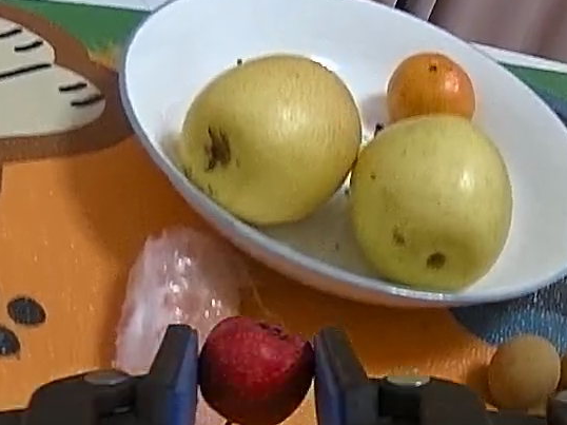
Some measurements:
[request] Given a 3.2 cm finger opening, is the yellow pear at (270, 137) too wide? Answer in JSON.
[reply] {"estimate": true}
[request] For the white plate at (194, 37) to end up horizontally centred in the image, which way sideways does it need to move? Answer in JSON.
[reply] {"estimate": "right"}
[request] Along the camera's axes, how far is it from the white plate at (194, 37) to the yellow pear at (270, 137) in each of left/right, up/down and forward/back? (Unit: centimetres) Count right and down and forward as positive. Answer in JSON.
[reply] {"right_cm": 3.3, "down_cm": 4.7, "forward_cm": -9.2}
